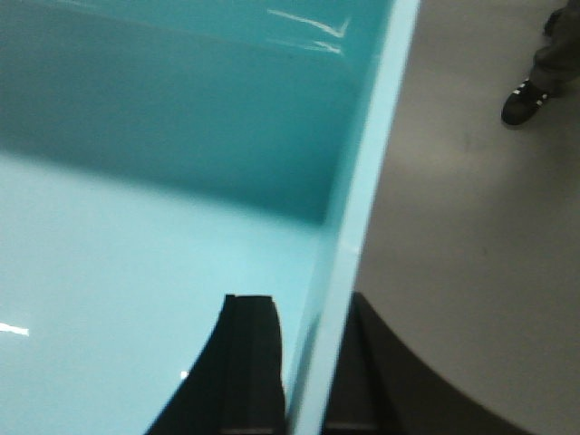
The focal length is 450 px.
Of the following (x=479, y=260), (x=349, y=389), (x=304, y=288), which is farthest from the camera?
(x=479, y=260)

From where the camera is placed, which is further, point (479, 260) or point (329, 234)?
point (479, 260)

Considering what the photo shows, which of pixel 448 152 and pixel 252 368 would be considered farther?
pixel 448 152

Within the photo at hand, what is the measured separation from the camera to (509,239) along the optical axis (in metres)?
1.198

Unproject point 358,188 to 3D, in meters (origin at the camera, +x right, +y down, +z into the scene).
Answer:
(0.017, -0.004, 0.114)

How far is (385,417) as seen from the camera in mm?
73

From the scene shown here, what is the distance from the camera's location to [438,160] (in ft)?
4.122

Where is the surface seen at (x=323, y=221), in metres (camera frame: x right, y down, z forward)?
(0.016, 0.009, 0.203)

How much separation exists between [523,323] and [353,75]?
1168 millimetres

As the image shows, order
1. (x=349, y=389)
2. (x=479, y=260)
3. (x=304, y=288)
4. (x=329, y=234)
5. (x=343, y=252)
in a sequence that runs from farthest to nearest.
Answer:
(x=479, y=260), (x=304, y=288), (x=329, y=234), (x=343, y=252), (x=349, y=389)

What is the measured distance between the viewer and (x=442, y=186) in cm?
122.8

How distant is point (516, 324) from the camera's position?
3.823 ft

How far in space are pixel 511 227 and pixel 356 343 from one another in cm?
125.0

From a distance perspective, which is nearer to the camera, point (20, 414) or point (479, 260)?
point (20, 414)

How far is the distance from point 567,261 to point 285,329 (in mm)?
1205

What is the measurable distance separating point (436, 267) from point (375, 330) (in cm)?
114.6

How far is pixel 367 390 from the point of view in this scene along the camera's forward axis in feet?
0.269

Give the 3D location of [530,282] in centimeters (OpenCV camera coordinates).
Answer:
(63.4, 21.0, 118.9)

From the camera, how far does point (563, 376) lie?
1.141m

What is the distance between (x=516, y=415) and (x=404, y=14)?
1.282 m

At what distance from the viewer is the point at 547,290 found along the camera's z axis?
1182 millimetres

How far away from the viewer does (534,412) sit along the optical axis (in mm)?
1135

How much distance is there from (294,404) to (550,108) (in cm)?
148.2
